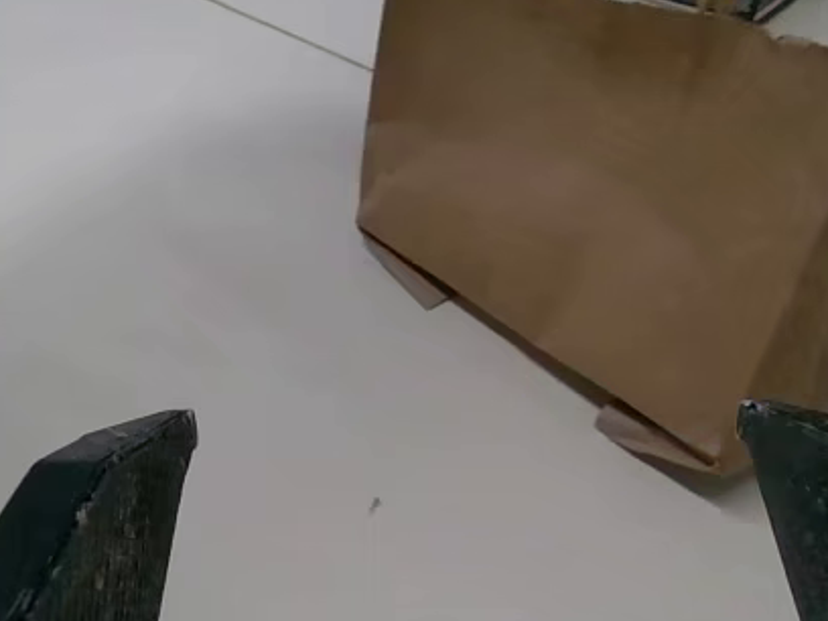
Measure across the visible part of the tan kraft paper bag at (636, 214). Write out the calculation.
True span ≈ 14.1 cm
Endpoints: (600, 426), (671, 12)
Span in the image = √((671 − 600)² + (426 − 12)²) = 420 px
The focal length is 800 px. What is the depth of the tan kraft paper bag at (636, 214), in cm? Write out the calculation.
Depth = focal length × true span ÷ span in the image = 800 × 14.1 ÷ 420 = 26.9 cm
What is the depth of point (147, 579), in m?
0.084
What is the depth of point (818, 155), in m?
0.223
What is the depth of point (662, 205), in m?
0.260
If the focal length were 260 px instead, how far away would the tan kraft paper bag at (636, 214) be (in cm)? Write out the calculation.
Depth = focal length × true span ÷ span in the image = 260 × 14.1 ÷ 420 = 8.7 cm
